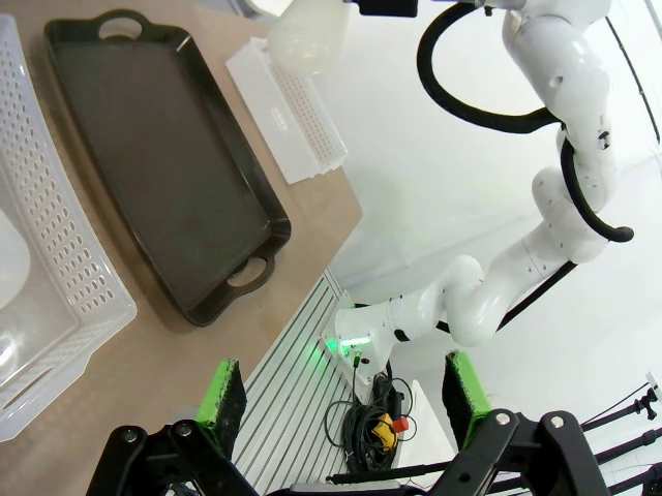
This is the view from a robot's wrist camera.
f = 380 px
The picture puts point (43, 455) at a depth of 192 millimetres.
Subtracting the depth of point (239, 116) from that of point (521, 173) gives 827 millimetres.
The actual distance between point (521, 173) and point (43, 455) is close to 1703 millimetres.
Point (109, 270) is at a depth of 237 millimetres.
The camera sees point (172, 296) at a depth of 352 millimetres.
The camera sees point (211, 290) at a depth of 426 millimetres.
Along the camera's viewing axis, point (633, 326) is 1511 millimetres out.
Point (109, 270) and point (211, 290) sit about 193 millimetres from each other.
